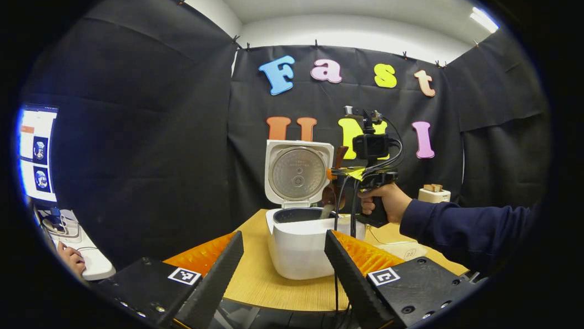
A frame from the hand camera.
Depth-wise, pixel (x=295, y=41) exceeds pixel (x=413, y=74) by 14.3 cm.
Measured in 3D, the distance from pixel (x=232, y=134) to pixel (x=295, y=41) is 97.0 cm.
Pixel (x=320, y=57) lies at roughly 103.4 cm from the camera.
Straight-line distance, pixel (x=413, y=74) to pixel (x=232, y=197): 163.2 cm.
